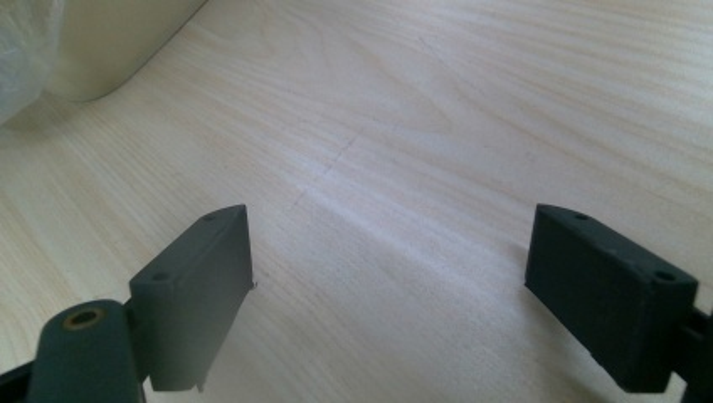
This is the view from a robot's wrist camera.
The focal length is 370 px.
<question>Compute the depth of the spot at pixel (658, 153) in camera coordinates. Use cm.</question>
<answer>11.6 cm.</answer>
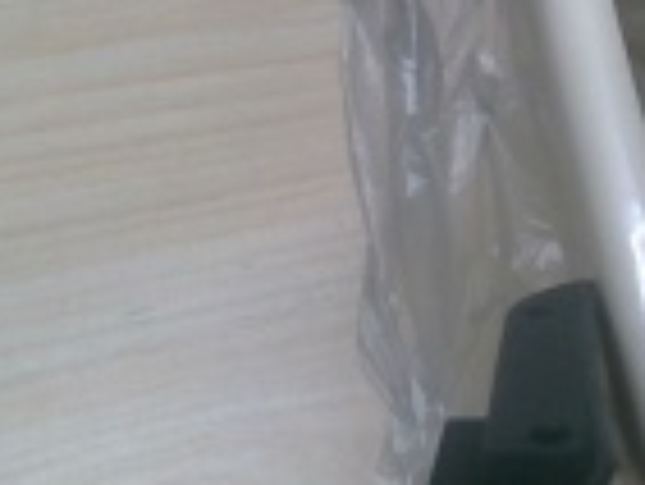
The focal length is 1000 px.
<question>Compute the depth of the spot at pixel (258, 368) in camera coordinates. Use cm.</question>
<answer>25.6 cm.</answer>
